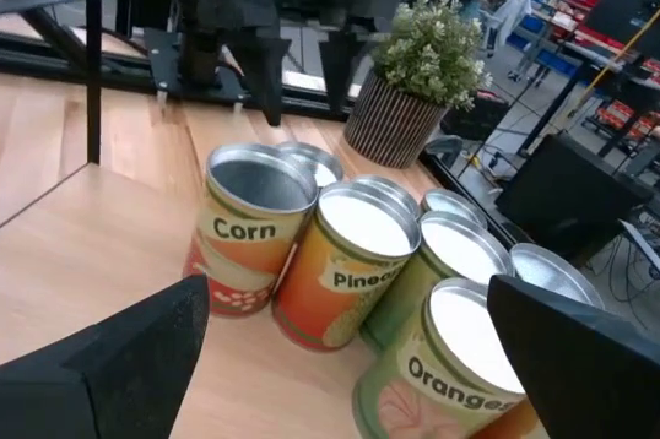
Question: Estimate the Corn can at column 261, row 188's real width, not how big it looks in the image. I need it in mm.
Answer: The physical width of the Corn can at column 261, row 188 comes out to 57 mm.

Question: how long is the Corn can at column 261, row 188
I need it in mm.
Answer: In the real world, the longest dimension of the Corn can at column 261, row 188 is about 115 mm.

